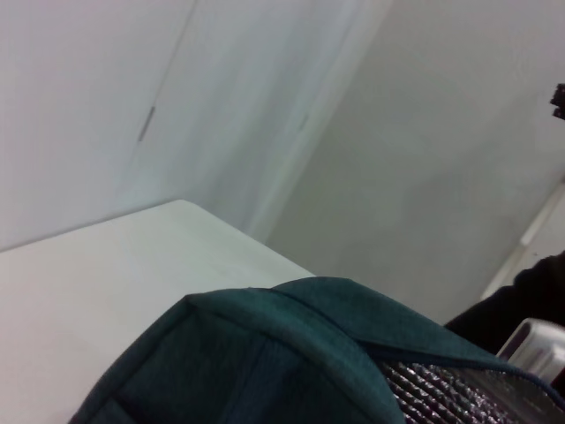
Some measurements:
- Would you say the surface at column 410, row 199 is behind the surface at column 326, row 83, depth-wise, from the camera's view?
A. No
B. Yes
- B
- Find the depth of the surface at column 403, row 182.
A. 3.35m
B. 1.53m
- B
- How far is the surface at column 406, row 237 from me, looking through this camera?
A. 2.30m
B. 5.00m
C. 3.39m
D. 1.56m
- D
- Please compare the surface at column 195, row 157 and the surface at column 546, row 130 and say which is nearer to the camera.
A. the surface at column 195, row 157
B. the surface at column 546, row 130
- A
